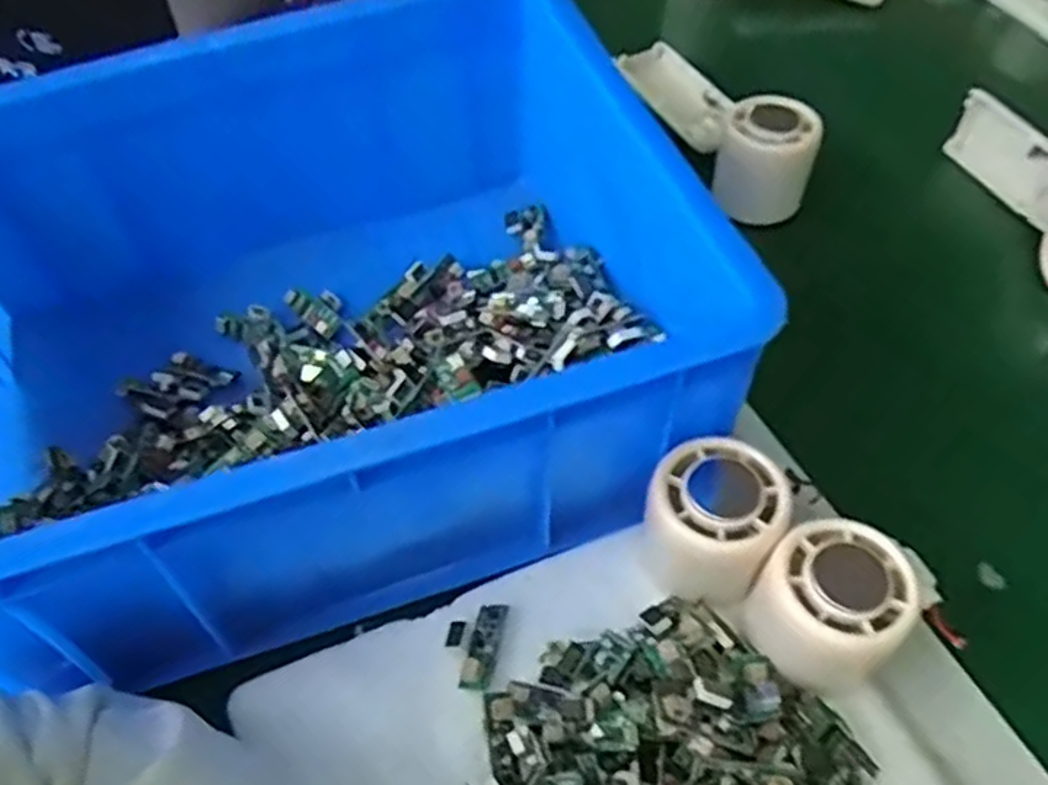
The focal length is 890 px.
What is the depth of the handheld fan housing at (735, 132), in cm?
56.8
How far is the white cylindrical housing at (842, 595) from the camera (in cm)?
35.4
